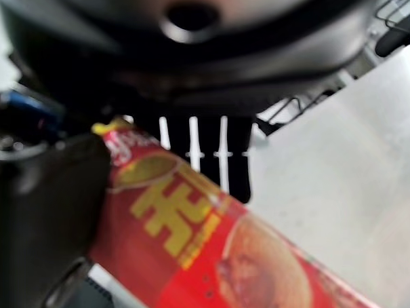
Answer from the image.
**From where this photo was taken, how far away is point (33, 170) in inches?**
2.3 inches

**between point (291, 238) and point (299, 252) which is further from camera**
point (291, 238)

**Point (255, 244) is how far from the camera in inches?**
3.5 inches

